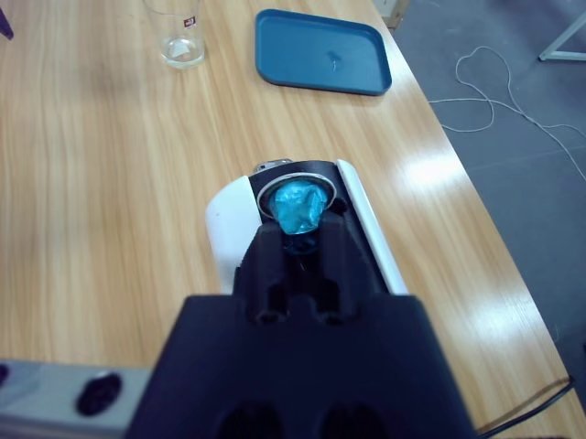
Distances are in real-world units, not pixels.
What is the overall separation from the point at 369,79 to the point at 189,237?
1.325 feet

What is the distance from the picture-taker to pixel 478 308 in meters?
0.377

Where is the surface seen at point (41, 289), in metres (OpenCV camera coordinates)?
(-0.277, 0.061, 0.285)

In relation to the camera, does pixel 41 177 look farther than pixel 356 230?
Yes

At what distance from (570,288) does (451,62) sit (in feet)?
4.973

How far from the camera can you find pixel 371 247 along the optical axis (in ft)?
0.445

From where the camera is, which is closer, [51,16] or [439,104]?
[51,16]

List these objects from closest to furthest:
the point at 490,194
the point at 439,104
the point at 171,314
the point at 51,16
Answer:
the point at 171,314, the point at 51,16, the point at 490,194, the point at 439,104

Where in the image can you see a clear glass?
[179, 31]

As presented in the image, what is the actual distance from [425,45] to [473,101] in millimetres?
495

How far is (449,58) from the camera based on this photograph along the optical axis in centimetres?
177.5

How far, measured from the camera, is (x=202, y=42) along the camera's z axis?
407 mm

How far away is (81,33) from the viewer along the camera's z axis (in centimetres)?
40.0

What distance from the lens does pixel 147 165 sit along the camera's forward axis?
0.353m

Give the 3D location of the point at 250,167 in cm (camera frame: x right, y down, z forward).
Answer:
(-7.0, -9.1, 38.1)

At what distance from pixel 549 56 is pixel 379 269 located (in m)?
2.986

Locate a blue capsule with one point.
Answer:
(298, 209)

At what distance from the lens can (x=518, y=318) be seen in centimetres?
38.3

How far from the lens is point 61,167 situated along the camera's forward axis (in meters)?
0.330
